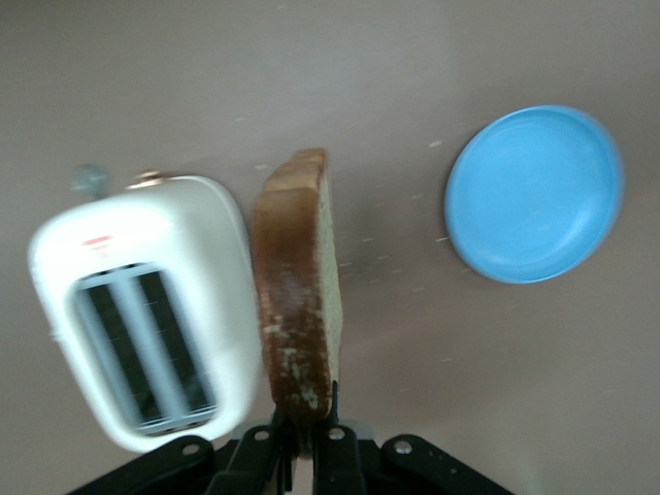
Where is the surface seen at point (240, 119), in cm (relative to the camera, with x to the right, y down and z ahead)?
(-10.1, -14.4, 43.2)

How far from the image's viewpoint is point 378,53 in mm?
424

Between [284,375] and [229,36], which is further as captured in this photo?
[229,36]

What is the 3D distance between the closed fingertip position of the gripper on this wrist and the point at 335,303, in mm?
42

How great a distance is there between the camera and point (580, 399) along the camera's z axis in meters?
0.549

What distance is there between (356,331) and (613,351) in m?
0.349

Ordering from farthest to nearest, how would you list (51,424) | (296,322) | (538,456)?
(538,456), (51,424), (296,322)

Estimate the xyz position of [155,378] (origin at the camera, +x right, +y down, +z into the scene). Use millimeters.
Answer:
(-148, 106, 330)

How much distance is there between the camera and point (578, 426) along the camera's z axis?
56.0cm

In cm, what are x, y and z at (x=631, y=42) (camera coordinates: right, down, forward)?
(32.6, -22.9, 43.5)

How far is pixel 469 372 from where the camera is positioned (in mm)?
529

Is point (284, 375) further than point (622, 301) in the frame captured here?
No

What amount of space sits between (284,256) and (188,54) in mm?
391

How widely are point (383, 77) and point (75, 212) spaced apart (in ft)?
1.057

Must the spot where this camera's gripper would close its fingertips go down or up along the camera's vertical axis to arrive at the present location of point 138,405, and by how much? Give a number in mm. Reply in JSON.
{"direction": "down", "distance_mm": 69}

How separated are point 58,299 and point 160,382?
102 millimetres

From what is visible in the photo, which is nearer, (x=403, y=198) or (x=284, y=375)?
(x=284, y=375)

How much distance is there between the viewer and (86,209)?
29.4cm

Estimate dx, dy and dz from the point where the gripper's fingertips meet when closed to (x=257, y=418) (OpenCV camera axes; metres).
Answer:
(-0.091, 0.159, 0.364)

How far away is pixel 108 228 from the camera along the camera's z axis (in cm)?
29.2

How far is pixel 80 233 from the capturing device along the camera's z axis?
0.955 feet

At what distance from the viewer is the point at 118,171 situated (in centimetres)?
43.8

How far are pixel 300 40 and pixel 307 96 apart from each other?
56mm

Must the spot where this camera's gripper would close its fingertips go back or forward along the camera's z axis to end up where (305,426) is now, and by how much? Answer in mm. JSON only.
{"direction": "back", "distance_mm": 38}

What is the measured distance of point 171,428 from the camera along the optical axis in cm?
34.1

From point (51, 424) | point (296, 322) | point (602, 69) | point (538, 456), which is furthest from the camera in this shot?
point (538, 456)

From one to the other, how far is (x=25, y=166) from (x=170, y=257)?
26.8 cm
